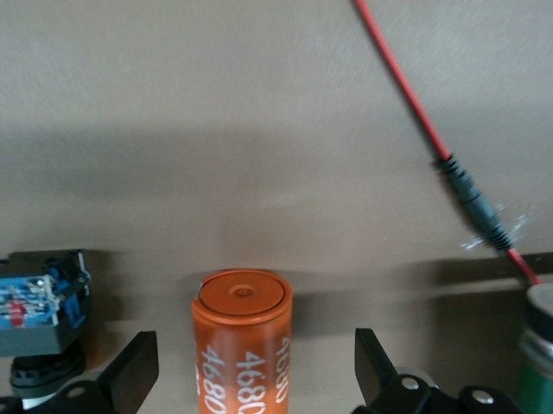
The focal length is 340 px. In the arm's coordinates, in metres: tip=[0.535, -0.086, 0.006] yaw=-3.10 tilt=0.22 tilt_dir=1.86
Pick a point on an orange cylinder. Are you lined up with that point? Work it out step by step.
Orange cylinder: at (241, 341)
Going straight down, the gripper lands at: (258, 337)
Offset right in the image: about -0.006 m
Offset up in the image: about 0.017 m
Image right, in the arm's axes = (cos(yaw), sin(yaw)) = (cos(-3.10), sin(-3.10)) = (-0.999, -0.042)
Image up, in the arm's axes = (-sin(yaw), cos(yaw)) = (0.042, -0.999)
Move = offset right * image right + offset up * image up = -0.006 * (-0.999, -0.042) + 0.017 * (0.042, -0.999) = (0.007, -0.017) m
Target = tip + move = (0.535, -0.086) + (0.007, -0.017) = (0.542, -0.103) m
Length of the move = sqrt(0.007^2 + (-0.017)^2) = 0.018 m
Lined up (within 0.02 m)? 0.018 < 0.02, so yes
